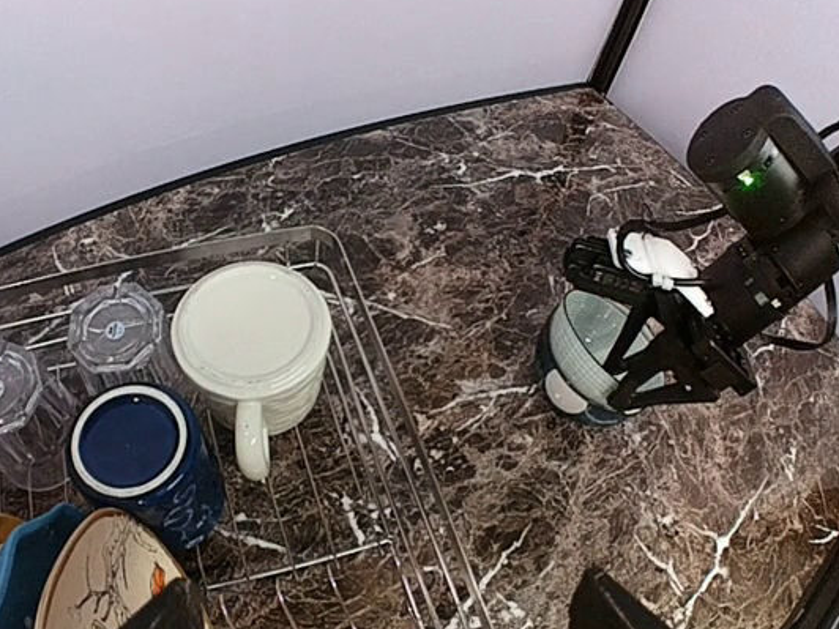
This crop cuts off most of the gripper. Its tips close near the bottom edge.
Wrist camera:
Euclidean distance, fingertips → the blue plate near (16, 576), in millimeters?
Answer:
176 millimeters
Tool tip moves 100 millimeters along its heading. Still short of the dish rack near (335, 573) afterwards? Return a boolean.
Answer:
true
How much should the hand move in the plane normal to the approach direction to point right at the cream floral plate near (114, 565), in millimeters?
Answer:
left 137 millimeters, then down 123 millimeters
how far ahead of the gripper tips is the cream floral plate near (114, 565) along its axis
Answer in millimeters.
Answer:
100 millimeters
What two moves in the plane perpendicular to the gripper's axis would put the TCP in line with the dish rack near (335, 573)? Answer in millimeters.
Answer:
left 33 millimeters, then down 220 millimeters
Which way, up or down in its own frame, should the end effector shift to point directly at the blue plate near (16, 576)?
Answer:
down
